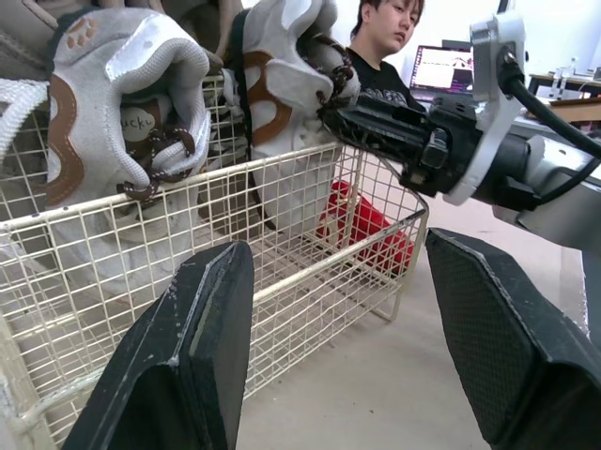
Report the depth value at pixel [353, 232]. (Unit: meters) 0.372 m.
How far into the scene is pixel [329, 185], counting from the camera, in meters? 0.292 m.
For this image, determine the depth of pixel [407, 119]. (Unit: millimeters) 233 mm.
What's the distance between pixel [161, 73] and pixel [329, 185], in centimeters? 15.8 cm.
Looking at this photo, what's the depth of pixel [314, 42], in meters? 0.241 m.
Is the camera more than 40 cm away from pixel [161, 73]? Nope.
